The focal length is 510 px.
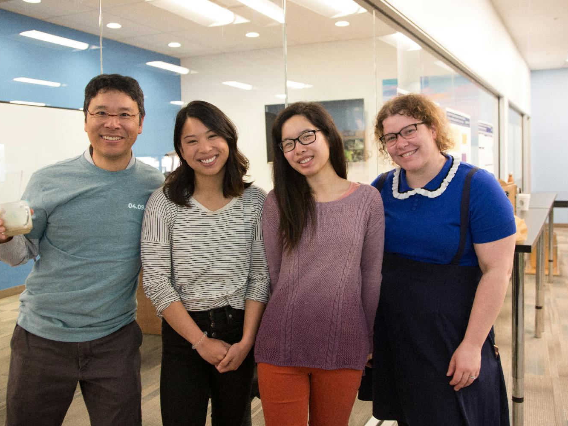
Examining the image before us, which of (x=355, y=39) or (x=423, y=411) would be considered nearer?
(x=423, y=411)

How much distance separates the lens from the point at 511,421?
2.55m

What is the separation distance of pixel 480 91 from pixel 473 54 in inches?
40.5

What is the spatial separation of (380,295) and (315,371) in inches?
13.2

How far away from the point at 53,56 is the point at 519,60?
971 centimetres

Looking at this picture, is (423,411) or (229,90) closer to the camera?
(423,411)

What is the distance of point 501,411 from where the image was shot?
1.65 metres

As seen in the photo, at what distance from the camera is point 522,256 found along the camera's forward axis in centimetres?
220

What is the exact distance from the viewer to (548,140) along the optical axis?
11658 millimetres

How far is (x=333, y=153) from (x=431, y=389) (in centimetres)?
79

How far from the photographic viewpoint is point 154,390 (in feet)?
7.11

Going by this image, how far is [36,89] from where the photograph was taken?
1.87 meters

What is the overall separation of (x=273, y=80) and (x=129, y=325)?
4.11 feet

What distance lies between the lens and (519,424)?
7.59 feet

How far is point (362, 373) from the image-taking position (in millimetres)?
1698

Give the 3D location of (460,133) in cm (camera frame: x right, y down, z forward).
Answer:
(176, -79, 515)

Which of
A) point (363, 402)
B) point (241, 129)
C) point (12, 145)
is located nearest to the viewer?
point (12, 145)

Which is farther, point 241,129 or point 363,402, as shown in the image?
point 363,402

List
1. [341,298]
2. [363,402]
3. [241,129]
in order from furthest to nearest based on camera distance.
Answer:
[363,402] > [241,129] > [341,298]

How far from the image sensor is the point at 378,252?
60.8 inches

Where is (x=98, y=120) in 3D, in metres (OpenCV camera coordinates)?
(-0.55, -0.28, 1.52)

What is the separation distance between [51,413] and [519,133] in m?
11.0

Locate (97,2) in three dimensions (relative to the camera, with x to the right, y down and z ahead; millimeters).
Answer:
(-679, -767, 1851)
